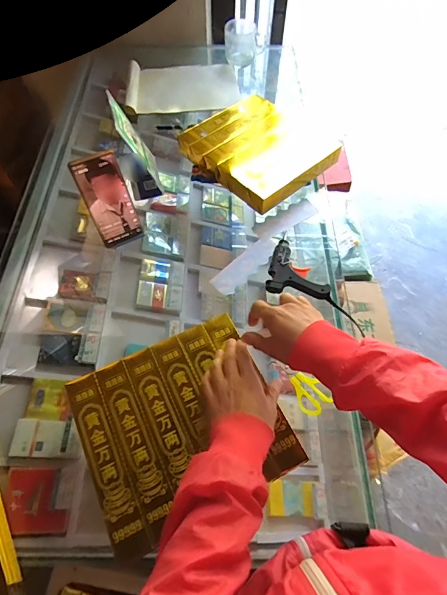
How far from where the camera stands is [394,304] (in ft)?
4.953

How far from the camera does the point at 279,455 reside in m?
0.467

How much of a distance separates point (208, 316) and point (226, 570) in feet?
1.564

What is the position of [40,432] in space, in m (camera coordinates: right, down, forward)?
(-0.279, 0.207, 0.558)

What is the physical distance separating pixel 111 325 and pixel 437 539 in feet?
3.990

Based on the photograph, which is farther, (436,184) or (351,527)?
(436,184)

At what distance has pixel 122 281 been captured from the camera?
0.732 m

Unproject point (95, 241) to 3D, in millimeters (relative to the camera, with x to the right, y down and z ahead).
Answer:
(-256, -111, 731)

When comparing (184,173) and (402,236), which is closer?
(184,173)

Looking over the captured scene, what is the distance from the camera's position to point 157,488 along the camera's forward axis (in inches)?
17.58

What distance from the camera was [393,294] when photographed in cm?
153.2

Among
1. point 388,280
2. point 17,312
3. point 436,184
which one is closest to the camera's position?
point 17,312

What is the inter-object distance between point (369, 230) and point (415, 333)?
0.507m

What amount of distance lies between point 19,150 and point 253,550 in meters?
1.116

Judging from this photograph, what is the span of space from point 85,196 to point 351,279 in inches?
24.81

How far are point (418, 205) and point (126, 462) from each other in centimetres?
180.4

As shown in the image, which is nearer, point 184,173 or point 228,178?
point 228,178

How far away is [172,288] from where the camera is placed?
0.733m

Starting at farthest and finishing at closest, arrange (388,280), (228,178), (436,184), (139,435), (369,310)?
(436,184), (388,280), (369,310), (228,178), (139,435)

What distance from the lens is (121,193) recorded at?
2.040 feet

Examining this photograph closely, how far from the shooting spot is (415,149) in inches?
81.47

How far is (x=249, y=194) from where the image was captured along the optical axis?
684mm

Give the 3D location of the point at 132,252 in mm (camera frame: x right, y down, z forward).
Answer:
(-189, -94, 760)
